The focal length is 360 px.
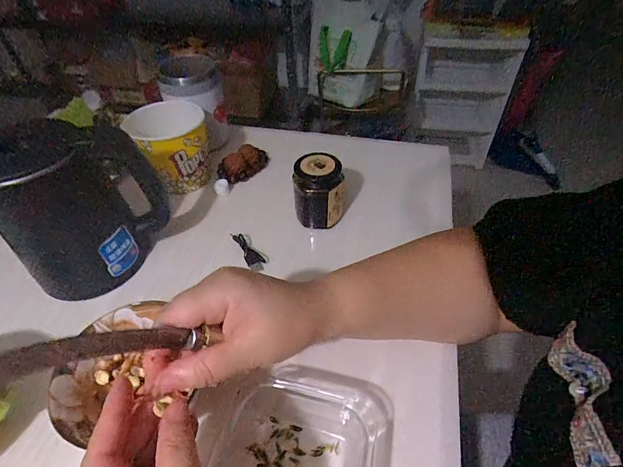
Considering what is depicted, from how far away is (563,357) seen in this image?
10.89 inches

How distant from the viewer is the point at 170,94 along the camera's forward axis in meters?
0.56

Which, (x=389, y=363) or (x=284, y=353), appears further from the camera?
(x=389, y=363)

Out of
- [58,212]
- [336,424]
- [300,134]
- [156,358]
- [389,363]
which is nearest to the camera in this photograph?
[156,358]

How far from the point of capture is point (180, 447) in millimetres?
210

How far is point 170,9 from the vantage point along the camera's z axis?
0.49 m

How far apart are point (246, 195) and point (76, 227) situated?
0.769 feet

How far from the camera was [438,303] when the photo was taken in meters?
0.34

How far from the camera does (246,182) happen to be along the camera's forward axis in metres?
0.57

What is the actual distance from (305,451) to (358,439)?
0.05m

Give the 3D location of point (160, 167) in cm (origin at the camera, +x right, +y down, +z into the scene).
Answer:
(-21.2, -9.3, 51.4)

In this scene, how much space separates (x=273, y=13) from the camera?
1.380ft

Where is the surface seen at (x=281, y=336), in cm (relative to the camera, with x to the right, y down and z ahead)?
(-2.1, 7.1, 25.3)

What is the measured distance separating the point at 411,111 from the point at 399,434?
0.51 m

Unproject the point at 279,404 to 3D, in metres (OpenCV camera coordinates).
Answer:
(-0.029, 0.155, 0.330)

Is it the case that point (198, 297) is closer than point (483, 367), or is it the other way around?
point (198, 297)

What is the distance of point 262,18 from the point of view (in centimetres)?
44.8

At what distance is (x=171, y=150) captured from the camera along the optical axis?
497 mm

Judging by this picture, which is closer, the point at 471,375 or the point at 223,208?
the point at 471,375

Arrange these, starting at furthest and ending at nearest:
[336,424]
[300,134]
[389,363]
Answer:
[300,134] → [389,363] → [336,424]

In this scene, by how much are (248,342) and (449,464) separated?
20.7 centimetres

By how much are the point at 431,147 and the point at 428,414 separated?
0.45 metres

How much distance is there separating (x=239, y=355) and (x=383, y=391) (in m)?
0.17
